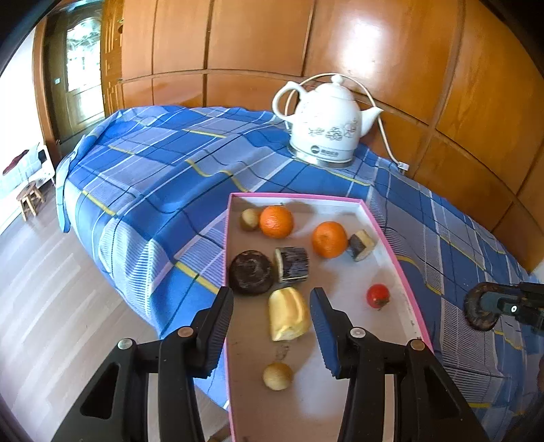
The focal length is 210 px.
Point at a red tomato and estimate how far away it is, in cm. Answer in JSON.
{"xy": [378, 293], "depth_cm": 18.6}
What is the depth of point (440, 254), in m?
0.28
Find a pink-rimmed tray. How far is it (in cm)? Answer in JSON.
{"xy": [305, 411], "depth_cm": 12.5}
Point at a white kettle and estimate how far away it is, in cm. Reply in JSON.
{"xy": [327, 120], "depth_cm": 34.2}
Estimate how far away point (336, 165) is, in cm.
40.7
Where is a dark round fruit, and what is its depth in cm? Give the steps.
Location: (250, 270)
Edges: (228, 272), (272, 272)
Apparent size = 272 - 228 = 44 px
Physical size: about 4.0 cm
Depth = focal length * physical size / apparent size = 210 * 4.0 / 44 = 19.1 cm
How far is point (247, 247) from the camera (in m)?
0.23
